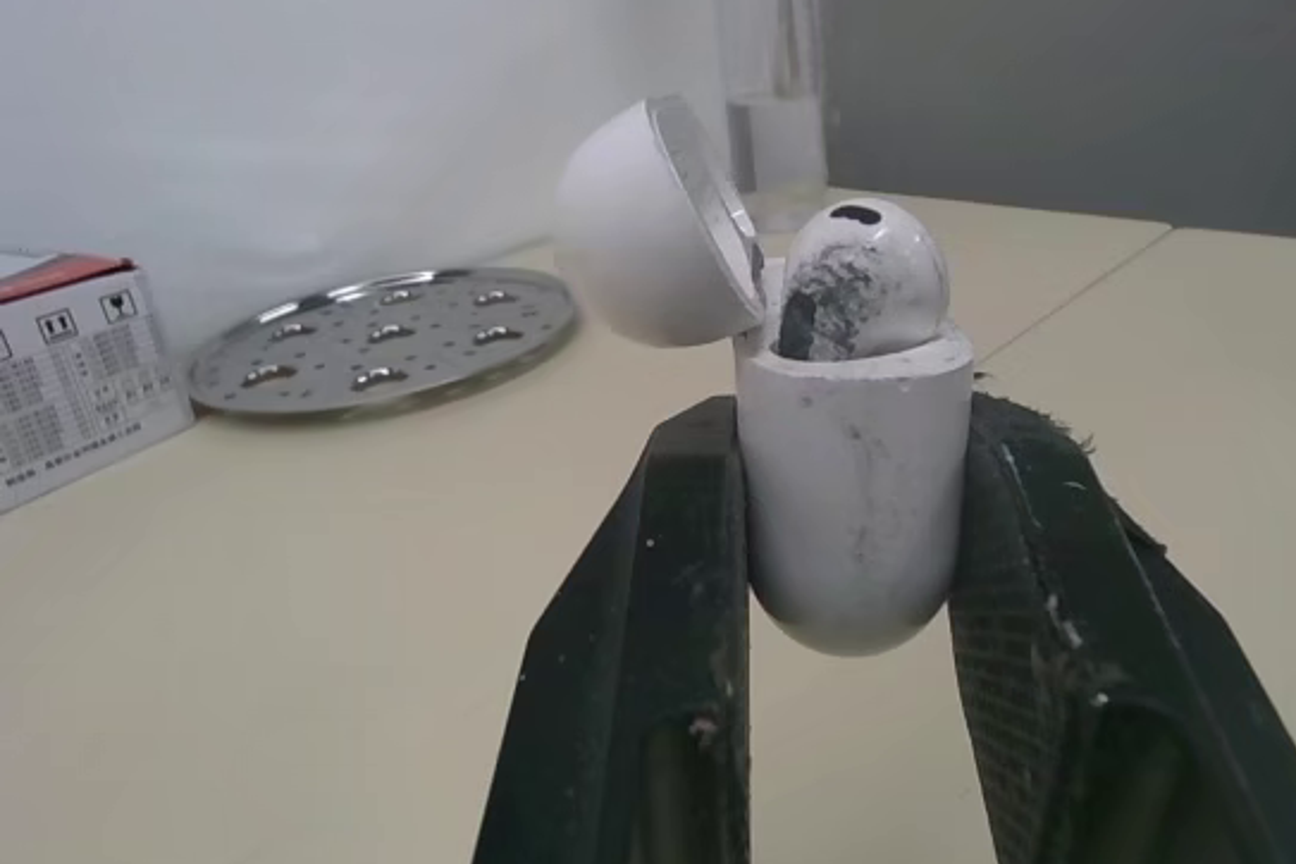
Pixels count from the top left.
the earbud depth value ... 8 cm.
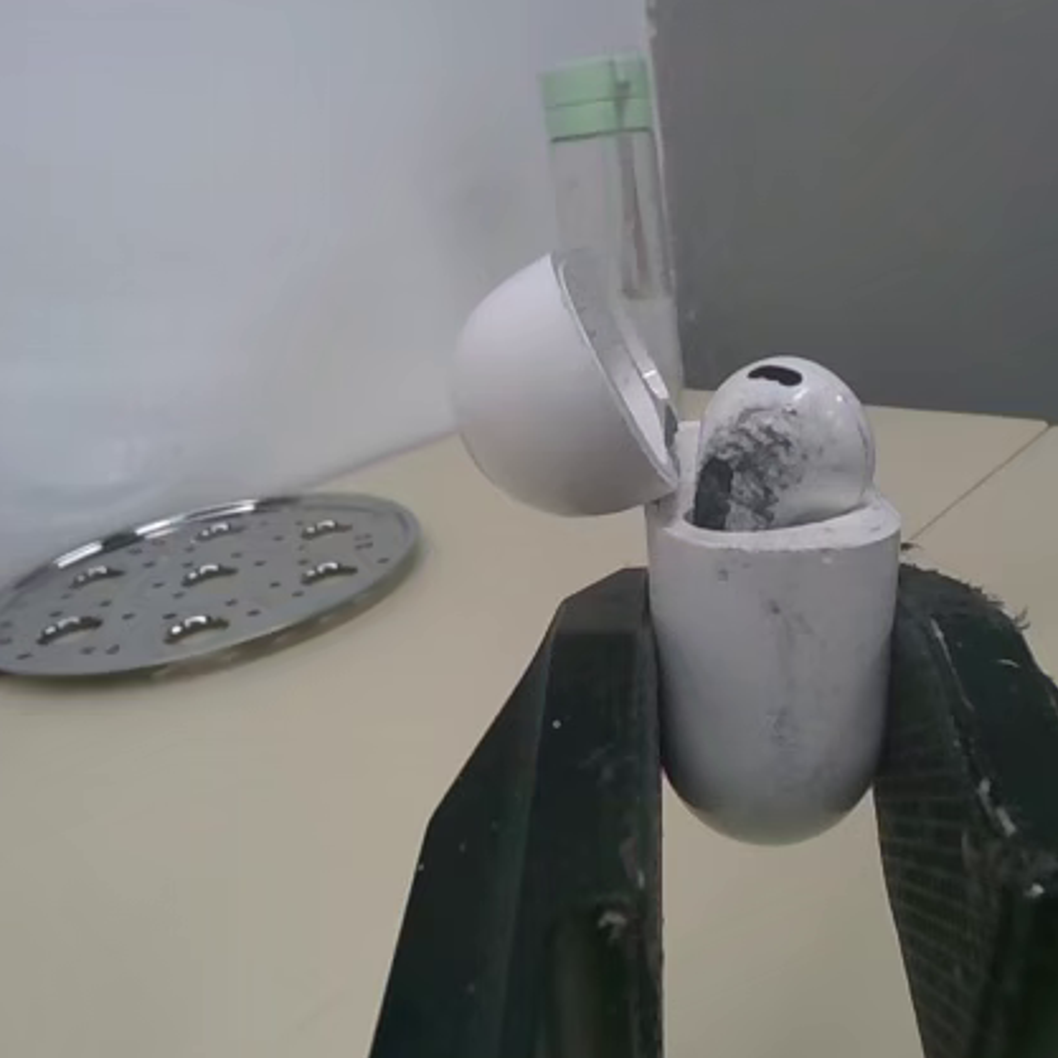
the lid at (x=602, y=95) depth value ... 64 cm.
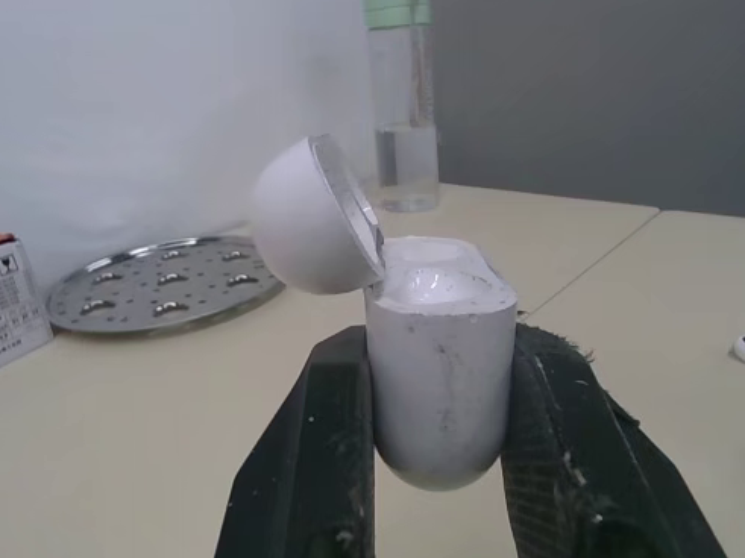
the lid at (x=317, y=238) depth value ... 8 cm.
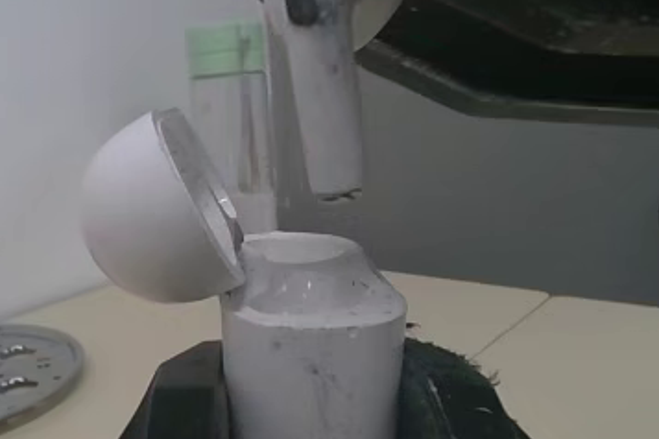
the lid at (x=163, y=235) depth value ... 7 cm.
